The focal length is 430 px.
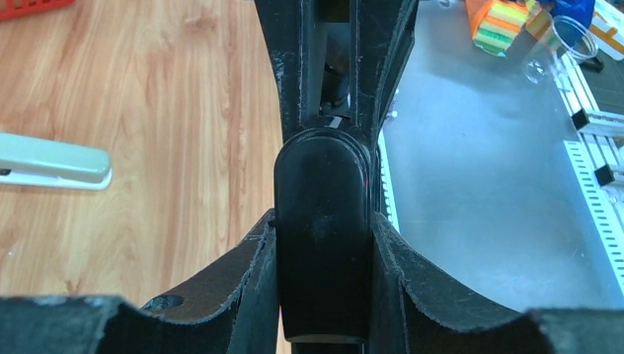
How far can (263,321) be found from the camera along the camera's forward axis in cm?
8.8

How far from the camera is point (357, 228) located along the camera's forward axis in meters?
0.116

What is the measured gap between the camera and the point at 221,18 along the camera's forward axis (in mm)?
586

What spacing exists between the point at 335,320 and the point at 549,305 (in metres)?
0.516

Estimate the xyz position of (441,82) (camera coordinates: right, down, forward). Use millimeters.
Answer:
(205, -149, 661)

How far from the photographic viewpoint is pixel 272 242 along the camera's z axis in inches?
4.46

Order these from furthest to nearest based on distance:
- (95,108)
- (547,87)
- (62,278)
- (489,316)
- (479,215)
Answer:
(547,87) → (479,215) → (95,108) → (62,278) → (489,316)

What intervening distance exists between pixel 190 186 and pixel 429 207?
11.51 inches

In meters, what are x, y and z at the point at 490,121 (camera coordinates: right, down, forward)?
(0.280, -0.088, 0.656)

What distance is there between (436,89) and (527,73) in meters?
0.224

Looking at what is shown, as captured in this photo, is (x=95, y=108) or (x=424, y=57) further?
(x=424, y=57)

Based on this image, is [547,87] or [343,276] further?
[547,87]

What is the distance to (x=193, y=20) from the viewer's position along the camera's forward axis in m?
0.568

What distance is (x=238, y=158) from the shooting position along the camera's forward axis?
49.4 centimetres

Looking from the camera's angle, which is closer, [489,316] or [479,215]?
[489,316]

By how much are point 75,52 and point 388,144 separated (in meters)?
0.393

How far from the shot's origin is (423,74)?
656 mm

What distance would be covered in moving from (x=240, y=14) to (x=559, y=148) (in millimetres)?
543

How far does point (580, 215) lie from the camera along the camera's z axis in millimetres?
620

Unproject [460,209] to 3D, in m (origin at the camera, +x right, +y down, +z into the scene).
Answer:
(0.196, 0.042, 0.556)

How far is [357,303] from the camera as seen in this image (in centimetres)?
12.2

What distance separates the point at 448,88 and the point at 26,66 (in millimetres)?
559

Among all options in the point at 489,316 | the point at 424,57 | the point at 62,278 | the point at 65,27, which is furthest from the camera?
the point at 424,57
